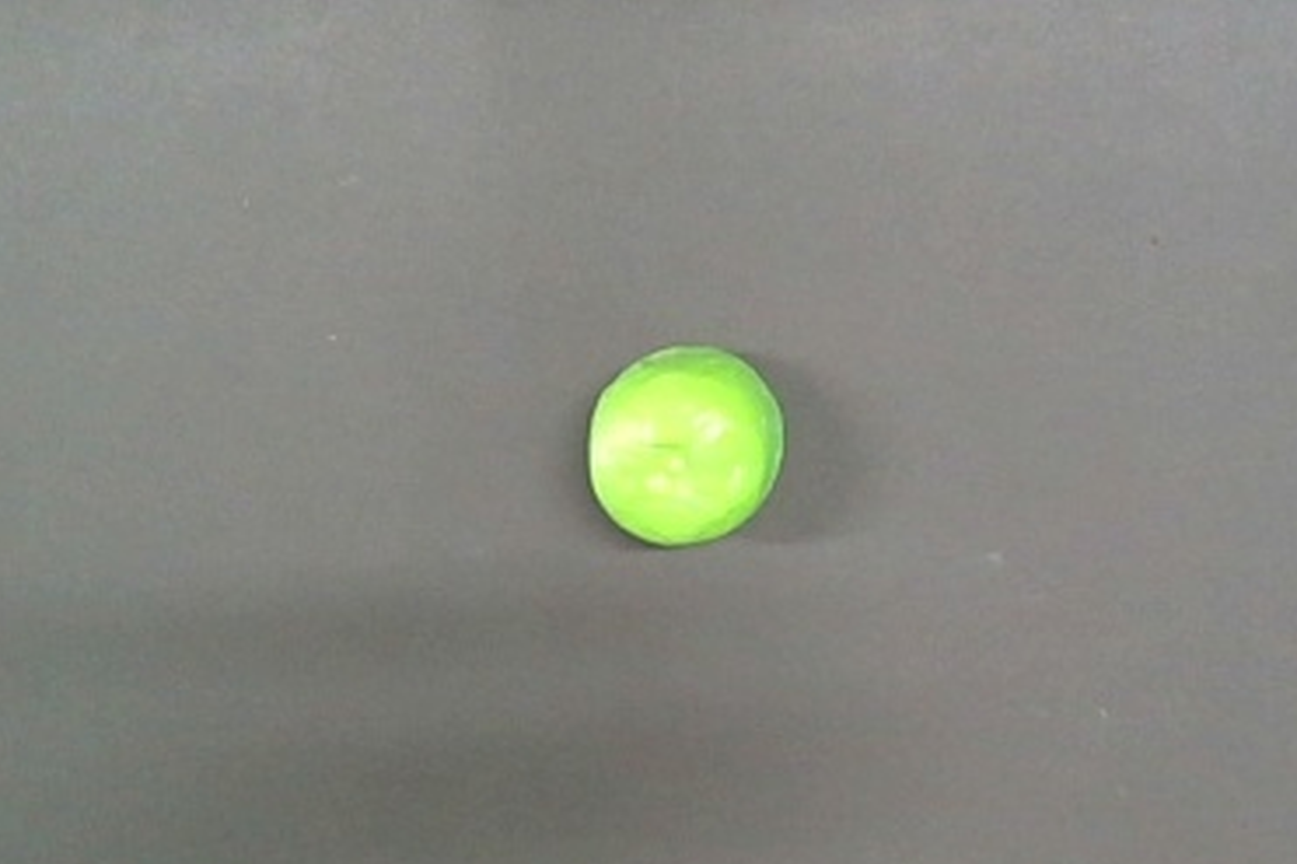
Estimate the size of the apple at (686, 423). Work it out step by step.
Actual span ≈ 7.6 cm
Edge pixels: (686, 348), (686, 547)
Span in the image = 547 - 348 = 199 px
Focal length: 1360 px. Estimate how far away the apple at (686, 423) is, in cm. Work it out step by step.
Distance from the camera = focal length * actual span / span in the image = 1360 * 7.6 / 199 = 51.9 cm
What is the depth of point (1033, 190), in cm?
54.4
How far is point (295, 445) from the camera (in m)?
0.571
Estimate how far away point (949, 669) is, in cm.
59.3
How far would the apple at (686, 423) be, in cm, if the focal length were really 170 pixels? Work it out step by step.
Distance from the camera = focal length * actual span / span in the image = 170 * 7.6 / 199 = 6.5 cm
